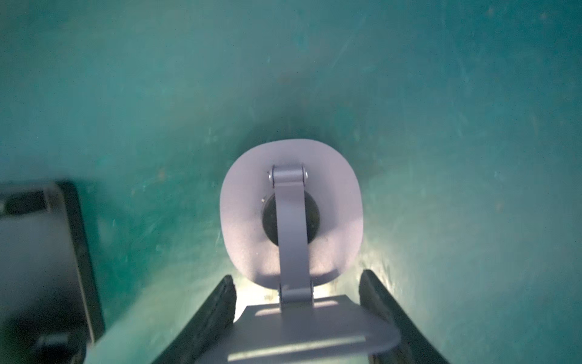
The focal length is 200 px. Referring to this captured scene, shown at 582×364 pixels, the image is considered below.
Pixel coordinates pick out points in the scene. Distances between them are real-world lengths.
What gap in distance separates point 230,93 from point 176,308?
0.467 feet

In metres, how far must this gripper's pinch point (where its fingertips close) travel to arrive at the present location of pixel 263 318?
0.019

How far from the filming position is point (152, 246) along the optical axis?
0.455 ft

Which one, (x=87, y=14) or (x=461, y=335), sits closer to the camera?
(x=87, y=14)

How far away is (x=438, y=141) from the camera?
4.89 inches

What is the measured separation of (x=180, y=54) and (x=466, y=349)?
0.864 feet

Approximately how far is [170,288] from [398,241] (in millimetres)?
158

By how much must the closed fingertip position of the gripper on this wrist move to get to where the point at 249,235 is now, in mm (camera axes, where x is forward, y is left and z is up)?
(21, 23, 19)

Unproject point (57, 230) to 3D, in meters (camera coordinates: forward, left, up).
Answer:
(0.131, 0.150, -0.033)

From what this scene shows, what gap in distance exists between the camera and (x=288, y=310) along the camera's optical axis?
3.30 inches

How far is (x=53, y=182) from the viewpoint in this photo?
129mm

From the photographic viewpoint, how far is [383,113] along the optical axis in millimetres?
123

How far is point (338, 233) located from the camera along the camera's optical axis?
0.115 m

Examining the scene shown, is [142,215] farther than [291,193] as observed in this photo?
Yes

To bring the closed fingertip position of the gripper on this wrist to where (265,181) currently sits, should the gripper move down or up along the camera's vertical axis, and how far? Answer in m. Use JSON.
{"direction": "up", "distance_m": 0.048}

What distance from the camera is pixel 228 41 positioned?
0.394 ft

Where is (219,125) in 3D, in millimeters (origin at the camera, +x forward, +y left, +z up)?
(127, 43, 29)

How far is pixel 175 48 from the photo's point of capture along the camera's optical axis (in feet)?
0.398

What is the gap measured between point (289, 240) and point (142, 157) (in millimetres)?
108

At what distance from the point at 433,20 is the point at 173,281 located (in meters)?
0.223

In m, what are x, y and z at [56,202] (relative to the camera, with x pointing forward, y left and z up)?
(0.130, 0.148, -0.016)

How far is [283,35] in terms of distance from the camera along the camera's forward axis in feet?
0.389

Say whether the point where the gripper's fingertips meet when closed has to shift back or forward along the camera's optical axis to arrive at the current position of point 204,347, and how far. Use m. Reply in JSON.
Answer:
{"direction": "back", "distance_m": 0.030}

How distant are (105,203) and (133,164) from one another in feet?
0.105
